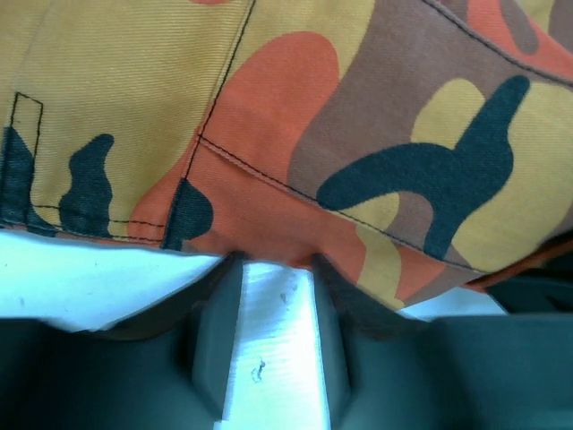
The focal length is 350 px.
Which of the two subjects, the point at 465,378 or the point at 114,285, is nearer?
the point at 465,378

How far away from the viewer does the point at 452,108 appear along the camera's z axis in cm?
11.9

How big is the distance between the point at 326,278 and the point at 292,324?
5.0 centimetres

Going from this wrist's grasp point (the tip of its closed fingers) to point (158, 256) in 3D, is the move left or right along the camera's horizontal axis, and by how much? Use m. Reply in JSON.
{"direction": "left", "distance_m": 0.044}

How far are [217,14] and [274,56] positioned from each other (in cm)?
2.0

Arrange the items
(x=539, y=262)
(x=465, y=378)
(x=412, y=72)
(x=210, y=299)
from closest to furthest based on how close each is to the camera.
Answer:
1. (x=465, y=378)
2. (x=210, y=299)
3. (x=412, y=72)
4. (x=539, y=262)

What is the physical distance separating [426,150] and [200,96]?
7.9cm

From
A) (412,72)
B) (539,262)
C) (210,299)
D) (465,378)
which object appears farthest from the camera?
(539,262)

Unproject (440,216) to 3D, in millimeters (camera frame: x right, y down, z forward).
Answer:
(58, -1, 133)

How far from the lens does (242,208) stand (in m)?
0.123

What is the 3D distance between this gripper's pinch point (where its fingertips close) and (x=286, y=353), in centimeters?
4.2

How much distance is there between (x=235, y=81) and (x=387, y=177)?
0.201 ft

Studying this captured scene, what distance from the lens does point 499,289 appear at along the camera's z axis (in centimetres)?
15.0

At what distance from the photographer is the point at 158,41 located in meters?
0.101

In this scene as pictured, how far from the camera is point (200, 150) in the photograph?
0.374ft

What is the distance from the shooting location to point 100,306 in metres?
0.129

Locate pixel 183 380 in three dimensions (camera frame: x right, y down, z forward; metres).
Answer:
(-0.021, 0.032, 0.070)

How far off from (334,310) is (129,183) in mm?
80

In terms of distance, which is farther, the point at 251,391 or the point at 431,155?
the point at 251,391

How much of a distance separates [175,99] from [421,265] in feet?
0.357

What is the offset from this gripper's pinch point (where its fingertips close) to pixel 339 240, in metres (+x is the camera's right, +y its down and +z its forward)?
(0.025, -0.009, -0.017)

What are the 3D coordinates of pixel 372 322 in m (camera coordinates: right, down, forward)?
(0.018, 0.022, 0.074)

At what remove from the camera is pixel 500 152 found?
12.6cm

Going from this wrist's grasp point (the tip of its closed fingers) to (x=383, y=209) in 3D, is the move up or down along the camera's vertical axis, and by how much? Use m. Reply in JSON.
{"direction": "up", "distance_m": 0.020}

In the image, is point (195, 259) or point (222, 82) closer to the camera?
point (222, 82)

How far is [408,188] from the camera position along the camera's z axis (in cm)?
12.8

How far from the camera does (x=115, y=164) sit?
113mm
